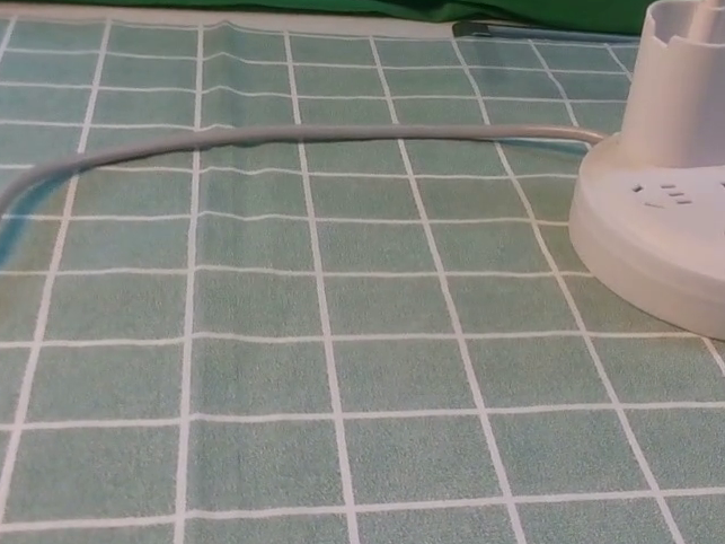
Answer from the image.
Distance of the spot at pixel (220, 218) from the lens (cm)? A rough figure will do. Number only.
43
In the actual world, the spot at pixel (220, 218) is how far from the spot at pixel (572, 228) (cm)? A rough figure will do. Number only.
15
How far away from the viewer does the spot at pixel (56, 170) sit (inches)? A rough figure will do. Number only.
18
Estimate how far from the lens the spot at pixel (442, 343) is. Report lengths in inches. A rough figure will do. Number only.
14
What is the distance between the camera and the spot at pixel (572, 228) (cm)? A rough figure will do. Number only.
43
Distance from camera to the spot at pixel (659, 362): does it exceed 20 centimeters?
Yes
